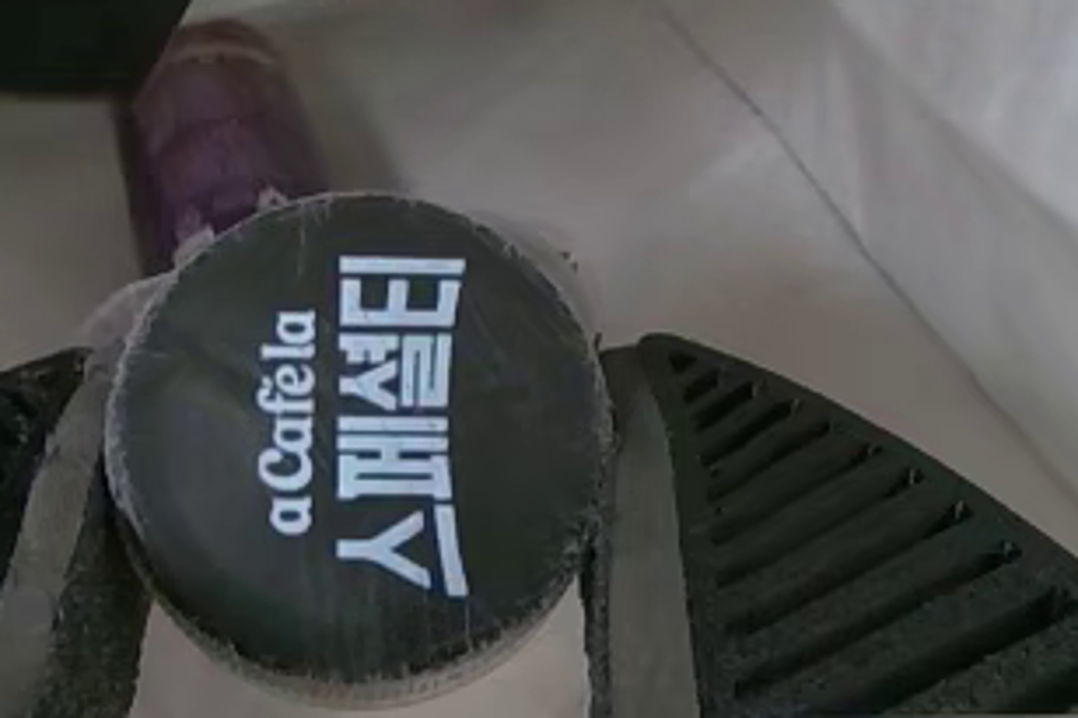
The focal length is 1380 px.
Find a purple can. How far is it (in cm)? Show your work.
Position in the image: (211, 138)
Edge pixels: (125, 171), (296, 91)
Span in the image = √((296 − 125)² + (171 − 91)²) = 189 px
True span ≈ 5.6 cm
Distance from the camera = focal length × true span ÷ span in the image = 1380 × 5.6 ÷ 189 = 40.9 cm
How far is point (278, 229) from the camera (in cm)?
10.0
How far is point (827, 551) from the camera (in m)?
0.089
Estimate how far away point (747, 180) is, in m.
0.417
